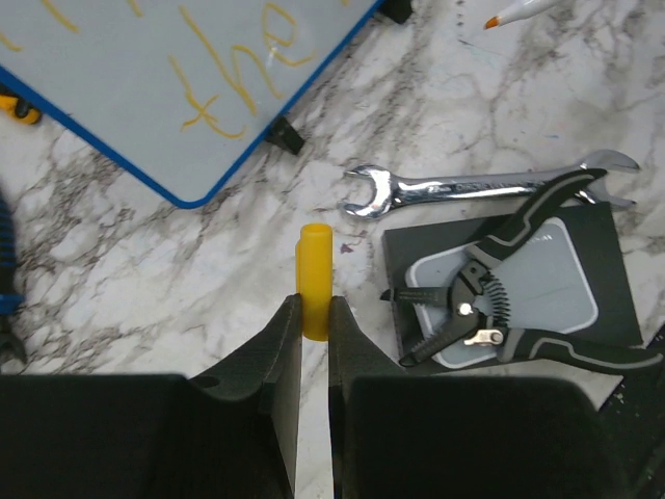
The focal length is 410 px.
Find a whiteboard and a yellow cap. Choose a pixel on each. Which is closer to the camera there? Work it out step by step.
Whiteboard: at (171, 85), depth ≈ 22.8 cm
Yellow cap: at (315, 244), depth ≈ 13.5 cm
Depths: 13.5 < 22.8
Answer: yellow cap
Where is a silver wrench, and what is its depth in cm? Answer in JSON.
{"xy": [393, 191], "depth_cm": 30.0}
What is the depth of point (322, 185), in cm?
31.0
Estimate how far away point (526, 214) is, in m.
0.246
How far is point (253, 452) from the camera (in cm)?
5.7
